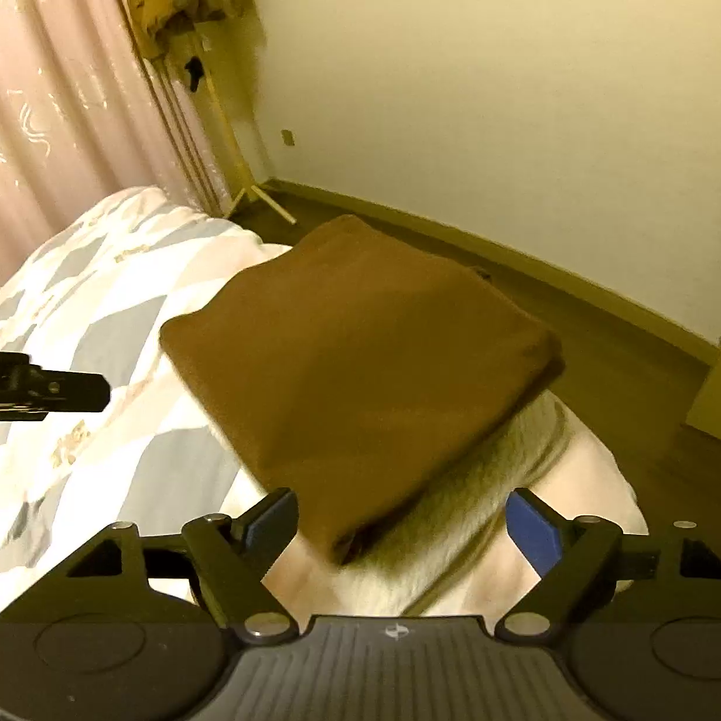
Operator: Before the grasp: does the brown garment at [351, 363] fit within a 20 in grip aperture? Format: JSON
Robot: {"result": true}
